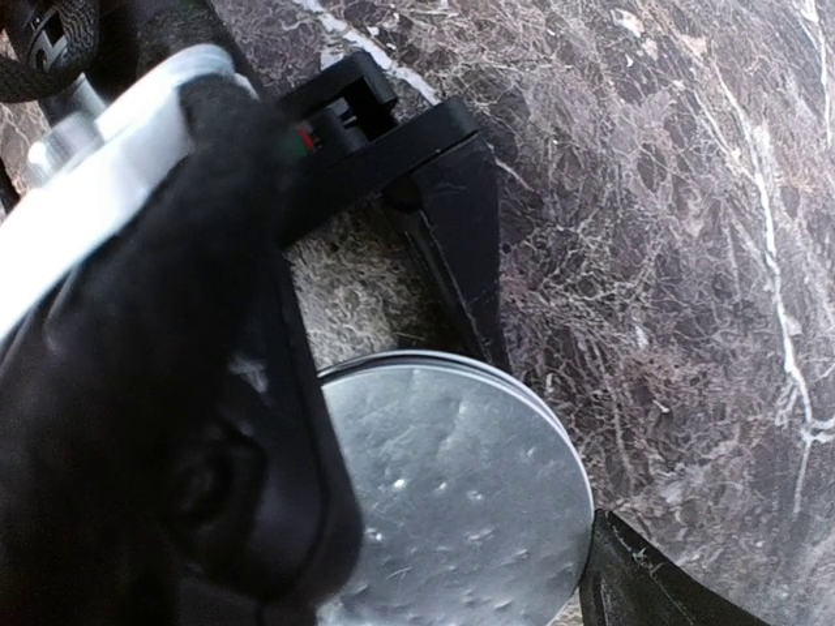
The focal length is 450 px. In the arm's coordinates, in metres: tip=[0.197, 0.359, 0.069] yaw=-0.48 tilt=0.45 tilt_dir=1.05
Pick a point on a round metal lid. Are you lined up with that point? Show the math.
Round metal lid: pixel (471, 483)
Spot straight below the gripper: (406, 540)
Offset right in the picture ≈ 0.013 m
Offset up in the picture ≈ 0.018 m
Picture right, in the arm's axes = (cos(yaw), sin(yaw)) = (cos(-0.48), sin(-0.48)) = (0.887, -0.462)
Picture up, in the arm's axes = (-sin(yaw), cos(yaw)) = (0.462, 0.887)
Move = offset right × picture right + offset up × picture up = 0.013 × (0.887, -0.462) + 0.018 × (0.462, 0.887) = (0.020, 0.010) m
Goal = tip + move = (0.197, 0.359) + (0.020, 0.010) = (0.217, 0.369) m
Length of the move = √(0.020² + 0.010²) = 0.022 m
Lined up (within 0.02 m)? 0.022 ≥ 0.02, so no
